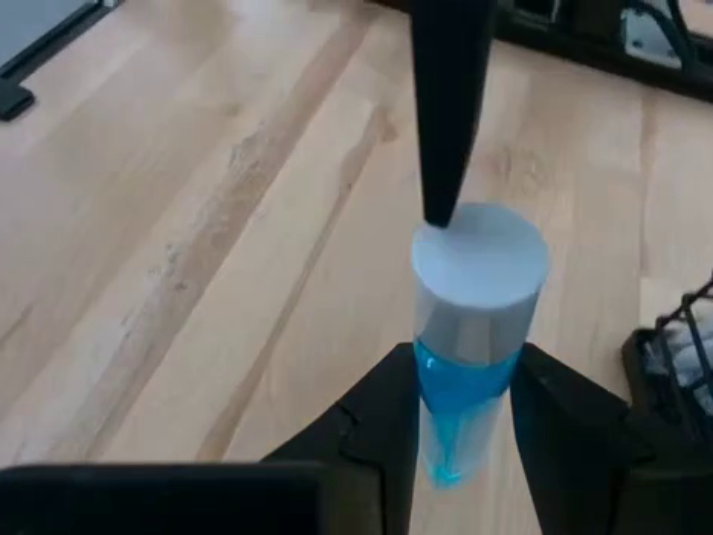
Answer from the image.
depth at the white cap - 77 mm
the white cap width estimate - 18 mm
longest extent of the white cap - 27 mm
